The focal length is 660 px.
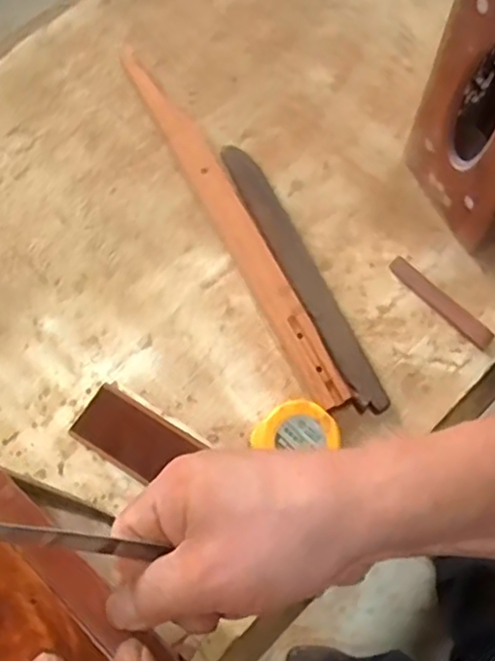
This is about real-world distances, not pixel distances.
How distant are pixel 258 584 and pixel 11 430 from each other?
1.289 feet

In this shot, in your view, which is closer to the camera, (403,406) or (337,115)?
(403,406)

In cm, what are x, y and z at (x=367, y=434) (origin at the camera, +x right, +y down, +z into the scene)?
(10.4, 9.0, 57.0)

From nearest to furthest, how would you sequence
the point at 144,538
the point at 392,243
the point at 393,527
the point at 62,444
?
the point at 393,527
the point at 144,538
the point at 62,444
the point at 392,243

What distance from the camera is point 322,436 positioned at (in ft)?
1.76

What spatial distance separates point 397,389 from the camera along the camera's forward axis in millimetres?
580

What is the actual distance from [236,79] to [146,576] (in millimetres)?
576

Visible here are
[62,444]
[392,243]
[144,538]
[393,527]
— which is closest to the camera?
[393,527]

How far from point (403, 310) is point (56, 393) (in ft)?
1.05

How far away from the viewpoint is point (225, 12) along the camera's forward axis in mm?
741

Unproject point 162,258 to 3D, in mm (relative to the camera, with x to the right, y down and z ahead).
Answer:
(-81, -68, 637)

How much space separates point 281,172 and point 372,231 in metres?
0.11

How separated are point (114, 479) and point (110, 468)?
10 millimetres

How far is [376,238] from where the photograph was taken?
0.63 metres

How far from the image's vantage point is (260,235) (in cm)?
62.1

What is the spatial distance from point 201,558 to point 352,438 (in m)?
0.34

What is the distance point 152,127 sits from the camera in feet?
2.22

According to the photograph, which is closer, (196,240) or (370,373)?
(370,373)

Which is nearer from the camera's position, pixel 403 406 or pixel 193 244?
pixel 403 406

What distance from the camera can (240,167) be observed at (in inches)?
25.73

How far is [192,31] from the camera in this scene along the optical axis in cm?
72.7

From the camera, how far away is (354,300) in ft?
2.02

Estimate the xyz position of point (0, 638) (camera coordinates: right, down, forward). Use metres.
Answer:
(-0.103, 0.128, 0.272)
